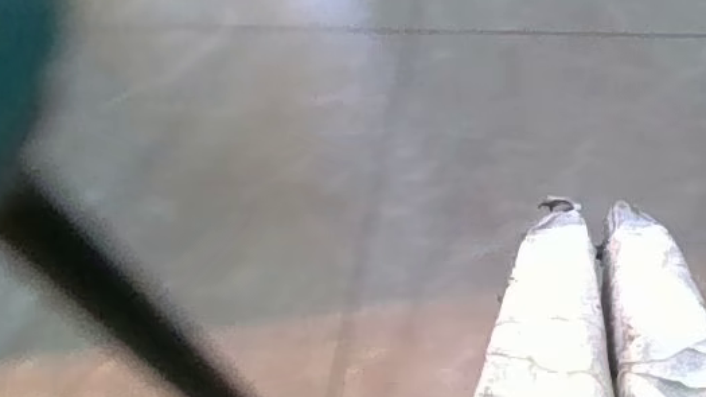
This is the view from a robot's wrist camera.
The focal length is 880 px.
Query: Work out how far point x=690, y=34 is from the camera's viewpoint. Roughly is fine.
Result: 1.15 metres.
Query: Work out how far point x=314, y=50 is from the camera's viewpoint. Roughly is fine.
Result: 1.24 metres.
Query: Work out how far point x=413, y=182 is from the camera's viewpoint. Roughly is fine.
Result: 1.05 metres.
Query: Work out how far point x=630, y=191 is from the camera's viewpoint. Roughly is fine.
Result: 0.99 metres.
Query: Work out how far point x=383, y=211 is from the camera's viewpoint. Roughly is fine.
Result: 1.02 metres.
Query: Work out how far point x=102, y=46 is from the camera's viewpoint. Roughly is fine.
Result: 1.32 metres.
